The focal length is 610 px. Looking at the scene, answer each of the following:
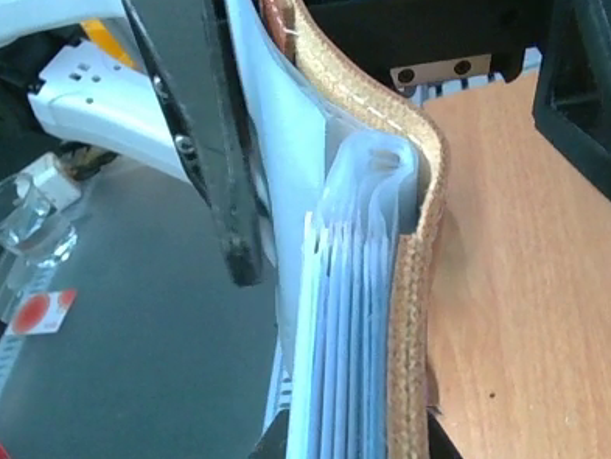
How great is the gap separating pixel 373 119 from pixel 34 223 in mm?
738

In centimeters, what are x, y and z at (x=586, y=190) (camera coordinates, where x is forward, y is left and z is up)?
(48.9, -23.3, 3.2)

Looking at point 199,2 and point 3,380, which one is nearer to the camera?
point 199,2

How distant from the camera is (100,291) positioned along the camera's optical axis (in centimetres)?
70.2

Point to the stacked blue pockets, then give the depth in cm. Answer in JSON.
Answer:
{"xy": [363, 386], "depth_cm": 6.3}

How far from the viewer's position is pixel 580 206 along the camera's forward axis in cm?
48.4

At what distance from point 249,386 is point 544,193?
30.0 centimetres

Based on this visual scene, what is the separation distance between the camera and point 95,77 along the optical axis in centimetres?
44.2

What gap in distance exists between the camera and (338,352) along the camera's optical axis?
65 mm

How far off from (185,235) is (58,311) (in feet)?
0.560

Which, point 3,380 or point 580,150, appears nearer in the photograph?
point 580,150

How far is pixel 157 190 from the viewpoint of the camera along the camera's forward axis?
77.8 centimetres

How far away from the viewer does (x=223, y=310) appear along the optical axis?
595mm

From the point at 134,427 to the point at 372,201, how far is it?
53.6cm

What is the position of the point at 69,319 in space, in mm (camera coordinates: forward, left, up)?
(696, 261, -100)

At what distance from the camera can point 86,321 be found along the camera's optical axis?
0.681 m

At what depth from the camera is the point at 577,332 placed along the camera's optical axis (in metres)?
0.421
